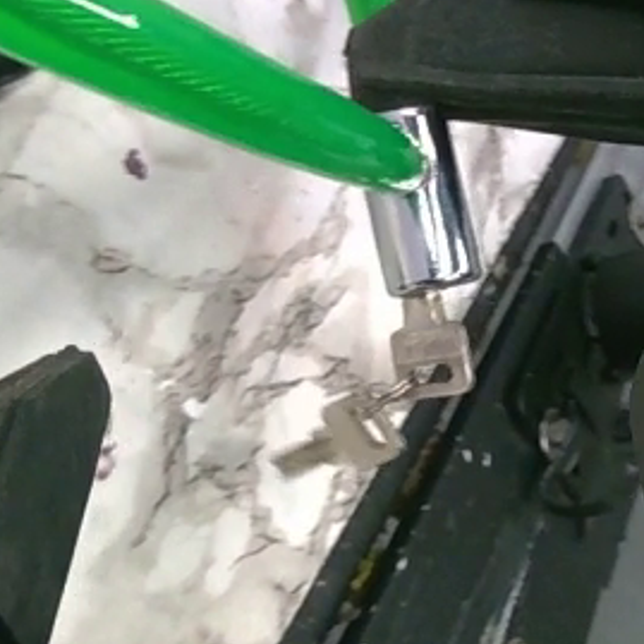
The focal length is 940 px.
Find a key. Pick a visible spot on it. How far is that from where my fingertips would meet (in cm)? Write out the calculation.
Where the fingertips would meet: pixel (365, 379), depth ≈ 14.9 cm
Key: pixel (429, 345), depth ≈ 20.4 cm
Forward = object depth − fingertip depth = 20.4 − 14.9 = 5.5 cm
Right of the fingertips ≈ 1.1 cm
Down from the fingertips ≈ 0.0 cm
Total distance = √(forward² + right² + down²) = √(5.5² + 1.1² + 0.0²) = 5.6 cm
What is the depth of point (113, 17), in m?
0.117
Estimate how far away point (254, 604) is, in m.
0.288
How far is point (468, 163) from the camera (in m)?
0.441
